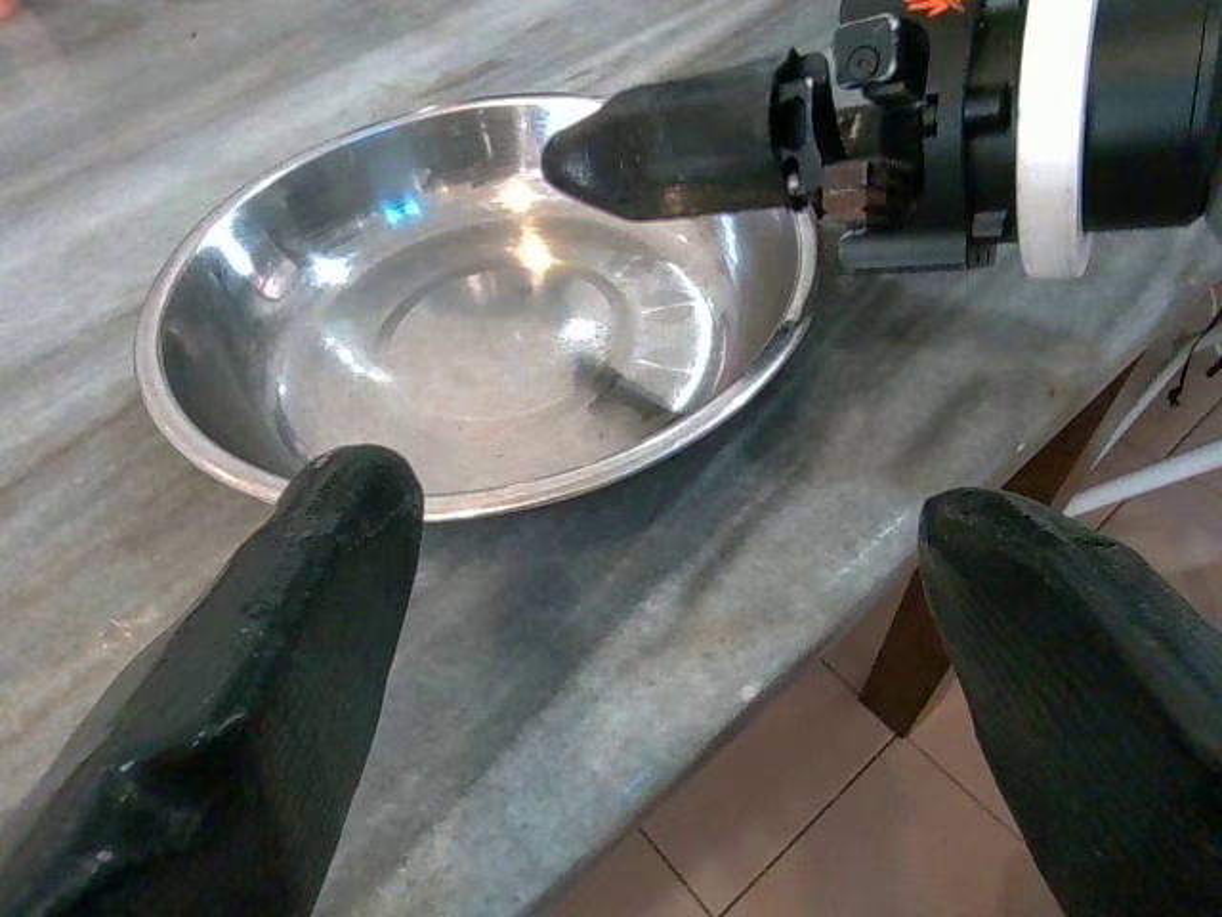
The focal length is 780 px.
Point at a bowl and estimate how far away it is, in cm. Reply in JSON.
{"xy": [401, 291], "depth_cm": 22.9}
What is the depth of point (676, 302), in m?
0.218
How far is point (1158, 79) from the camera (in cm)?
13.0
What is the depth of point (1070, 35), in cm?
13.2
